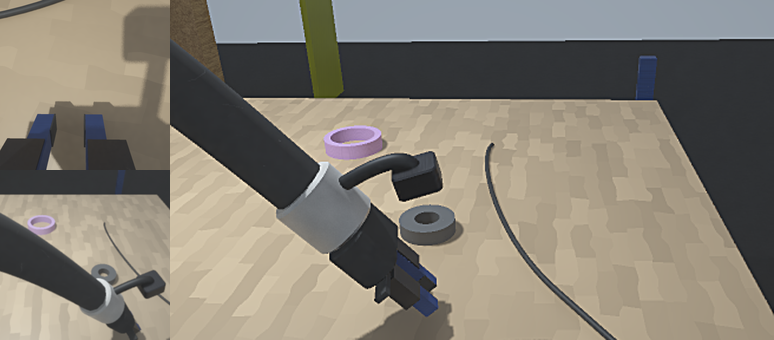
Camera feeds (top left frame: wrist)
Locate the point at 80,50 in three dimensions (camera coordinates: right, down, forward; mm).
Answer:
(-4, -34, 160)

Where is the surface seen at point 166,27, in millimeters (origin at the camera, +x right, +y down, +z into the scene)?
(83, -58, 165)

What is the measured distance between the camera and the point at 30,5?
0.542 ft

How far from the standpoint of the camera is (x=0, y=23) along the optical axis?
0.168 metres

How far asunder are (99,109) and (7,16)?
136 millimetres

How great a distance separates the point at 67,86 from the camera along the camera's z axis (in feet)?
0.496

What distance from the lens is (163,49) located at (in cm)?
15.9

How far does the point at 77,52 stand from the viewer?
15.9 centimetres

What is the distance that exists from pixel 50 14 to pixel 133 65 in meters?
0.104

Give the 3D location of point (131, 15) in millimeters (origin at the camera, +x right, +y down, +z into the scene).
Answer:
(49, -73, 169)

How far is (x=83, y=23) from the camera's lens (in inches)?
6.57

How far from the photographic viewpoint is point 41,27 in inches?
6.56

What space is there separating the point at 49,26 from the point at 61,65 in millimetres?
46

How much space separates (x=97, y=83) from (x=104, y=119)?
0.113 ft

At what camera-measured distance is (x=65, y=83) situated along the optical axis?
152 mm

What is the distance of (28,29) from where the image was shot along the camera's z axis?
0.545 feet
